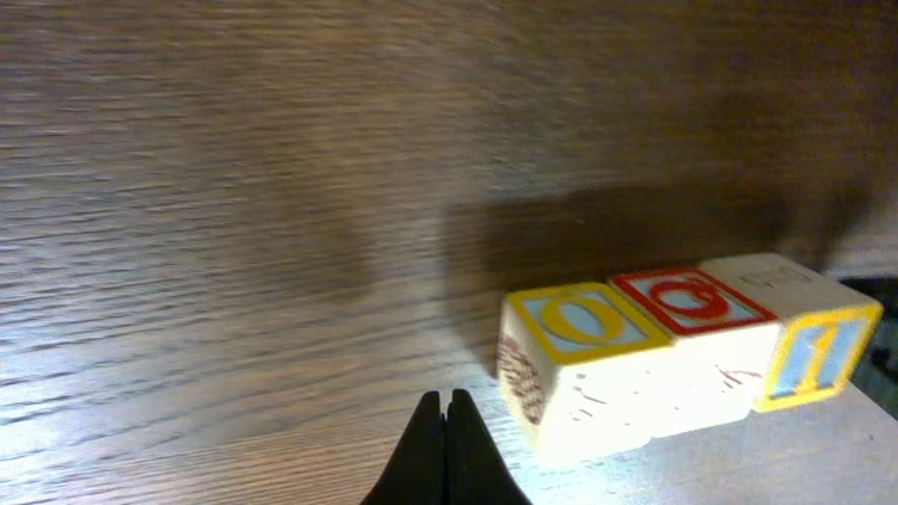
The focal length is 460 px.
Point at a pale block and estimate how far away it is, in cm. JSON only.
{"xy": [828, 314], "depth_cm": 10.9}
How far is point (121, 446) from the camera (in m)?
0.109
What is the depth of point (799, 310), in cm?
10.9
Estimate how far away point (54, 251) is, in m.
0.088
